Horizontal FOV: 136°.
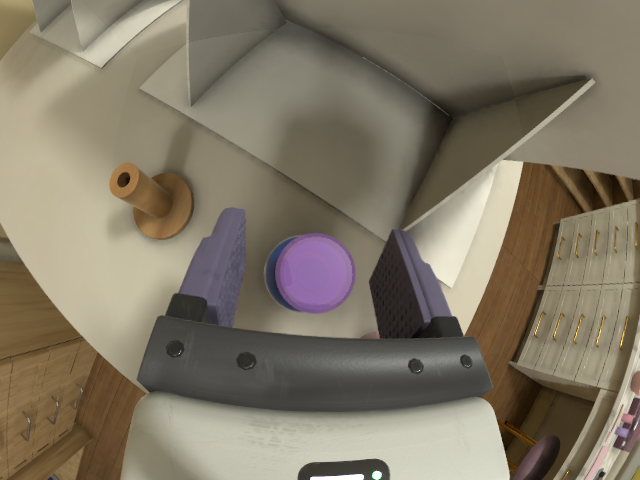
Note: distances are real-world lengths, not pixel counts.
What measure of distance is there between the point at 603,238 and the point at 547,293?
1.556 feet

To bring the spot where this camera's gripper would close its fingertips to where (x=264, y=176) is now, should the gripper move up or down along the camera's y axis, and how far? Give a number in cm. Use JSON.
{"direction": "up", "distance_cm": 6.4}

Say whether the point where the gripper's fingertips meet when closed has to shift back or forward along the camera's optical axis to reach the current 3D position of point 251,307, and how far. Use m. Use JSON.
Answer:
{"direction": "forward", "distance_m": 0.097}

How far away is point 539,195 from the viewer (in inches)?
54.12

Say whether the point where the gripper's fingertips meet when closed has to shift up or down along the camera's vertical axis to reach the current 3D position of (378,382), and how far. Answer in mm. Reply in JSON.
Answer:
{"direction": "down", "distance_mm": 30}

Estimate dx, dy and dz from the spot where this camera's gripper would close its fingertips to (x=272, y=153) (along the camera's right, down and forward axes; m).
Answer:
(-0.042, -0.087, 0.115)

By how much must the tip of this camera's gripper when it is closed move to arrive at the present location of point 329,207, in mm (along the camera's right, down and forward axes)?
(12, -35, 120)

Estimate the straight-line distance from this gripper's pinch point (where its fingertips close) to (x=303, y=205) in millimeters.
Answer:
122

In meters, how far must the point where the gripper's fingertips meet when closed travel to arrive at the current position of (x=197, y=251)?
0.059

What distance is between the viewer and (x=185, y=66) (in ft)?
0.802

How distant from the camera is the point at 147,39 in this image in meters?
0.245

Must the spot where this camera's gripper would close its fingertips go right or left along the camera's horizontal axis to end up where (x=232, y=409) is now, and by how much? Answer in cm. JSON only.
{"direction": "left", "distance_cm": 1.6}

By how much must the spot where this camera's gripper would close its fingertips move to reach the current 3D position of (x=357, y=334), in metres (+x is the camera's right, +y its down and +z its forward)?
(0.038, 0.083, 0.108)

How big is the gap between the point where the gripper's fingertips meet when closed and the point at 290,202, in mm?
123

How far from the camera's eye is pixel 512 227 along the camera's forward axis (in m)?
1.289

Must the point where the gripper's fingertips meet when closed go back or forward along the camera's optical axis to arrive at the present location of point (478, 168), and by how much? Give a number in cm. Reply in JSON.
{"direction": "forward", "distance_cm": 2.7}

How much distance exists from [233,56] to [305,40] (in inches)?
3.76

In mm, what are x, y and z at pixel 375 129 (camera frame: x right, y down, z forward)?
(59, -118, 267)

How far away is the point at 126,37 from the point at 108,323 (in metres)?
0.380

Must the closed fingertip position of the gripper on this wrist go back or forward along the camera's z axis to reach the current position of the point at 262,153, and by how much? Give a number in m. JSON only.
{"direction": "forward", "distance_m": 0.114}
